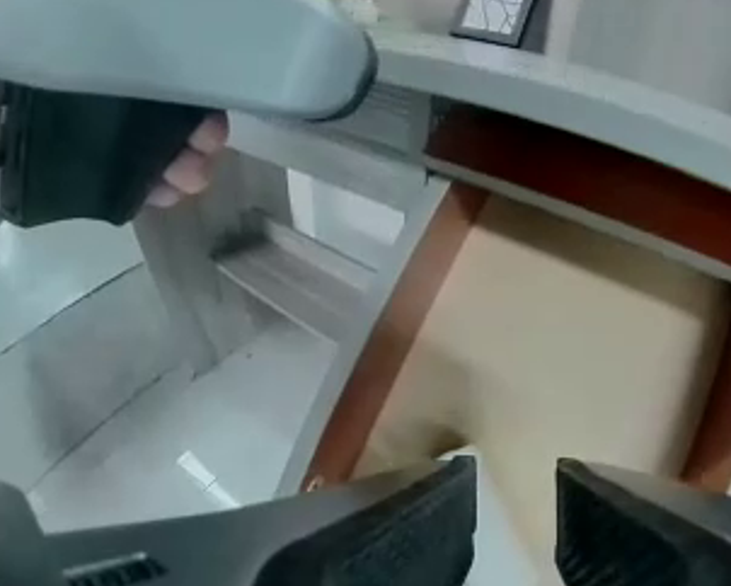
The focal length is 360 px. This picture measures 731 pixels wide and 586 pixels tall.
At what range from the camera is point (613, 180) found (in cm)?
12.4

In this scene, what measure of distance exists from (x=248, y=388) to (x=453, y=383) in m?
0.78

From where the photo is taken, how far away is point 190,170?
4.48 inches

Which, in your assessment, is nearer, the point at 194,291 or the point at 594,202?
the point at 594,202

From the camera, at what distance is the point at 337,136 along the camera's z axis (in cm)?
21.4

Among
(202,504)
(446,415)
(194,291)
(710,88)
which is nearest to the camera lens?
(446,415)

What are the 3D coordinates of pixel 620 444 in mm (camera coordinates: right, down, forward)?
(132, 87, 158)

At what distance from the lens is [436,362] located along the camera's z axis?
0.21 m

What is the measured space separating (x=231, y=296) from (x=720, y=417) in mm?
913

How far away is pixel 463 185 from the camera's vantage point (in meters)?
0.19

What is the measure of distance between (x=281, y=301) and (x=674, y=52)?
74.4cm

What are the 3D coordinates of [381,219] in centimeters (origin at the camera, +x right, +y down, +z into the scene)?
(2.9, -15.7, 79.6)

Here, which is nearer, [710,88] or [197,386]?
[710,88]

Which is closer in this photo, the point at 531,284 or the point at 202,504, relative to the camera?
the point at 531,284

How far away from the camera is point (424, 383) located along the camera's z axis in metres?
0.22

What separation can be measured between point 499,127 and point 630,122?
8.9 cm

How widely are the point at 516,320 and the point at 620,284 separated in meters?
0.07

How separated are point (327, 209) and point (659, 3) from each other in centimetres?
76.4

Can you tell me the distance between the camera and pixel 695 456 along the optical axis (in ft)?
0.42

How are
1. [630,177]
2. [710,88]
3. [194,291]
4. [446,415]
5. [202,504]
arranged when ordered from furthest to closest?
[194,291]
[202,504]
[710,88]
[446,415]
[630,177]

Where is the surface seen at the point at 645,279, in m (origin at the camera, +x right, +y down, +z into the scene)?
(0.156, -0.007, 0.165)

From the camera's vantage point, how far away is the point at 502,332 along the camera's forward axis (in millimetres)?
200

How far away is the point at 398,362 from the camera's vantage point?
216 millimetres
